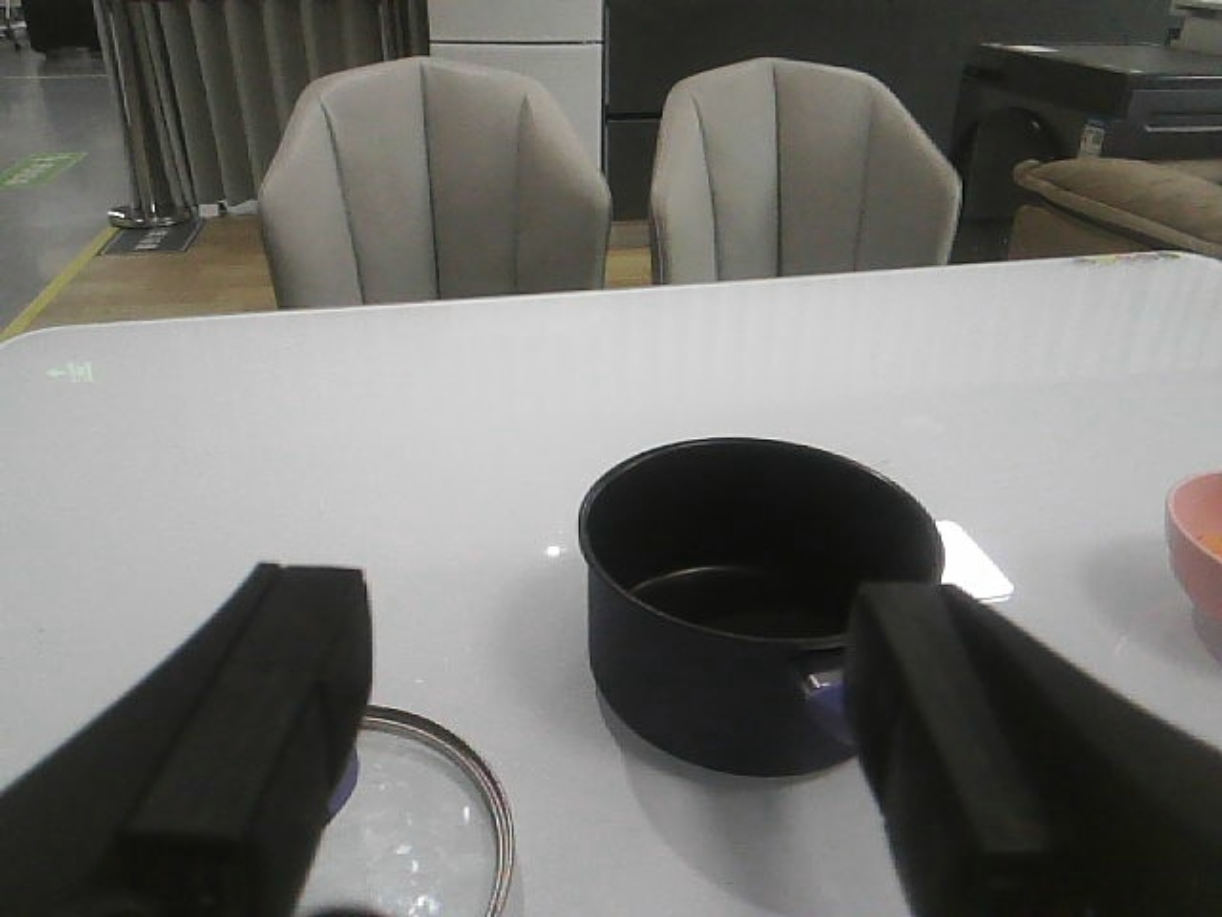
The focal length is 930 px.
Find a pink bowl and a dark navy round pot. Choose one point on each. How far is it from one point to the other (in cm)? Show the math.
Pink bowl: at (1194, 501), depth ≈ 53.3 cm
Dark navy round pot: at (732, 549), depth ≈ 54.3 cm
Difference in the image plane ≈ 26.1 cm
Depth difference = 54.3 − 53.3 = 1.0 cm
Straight-line distance = √(difference in the image plane² + depth difference²) = √(26.1² + 1.0²) = 26.1 cm
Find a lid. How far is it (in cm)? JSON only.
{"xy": [417, 845], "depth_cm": 39.2}
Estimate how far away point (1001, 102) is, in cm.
222.7
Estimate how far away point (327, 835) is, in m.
0.395
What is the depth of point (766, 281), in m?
1.014
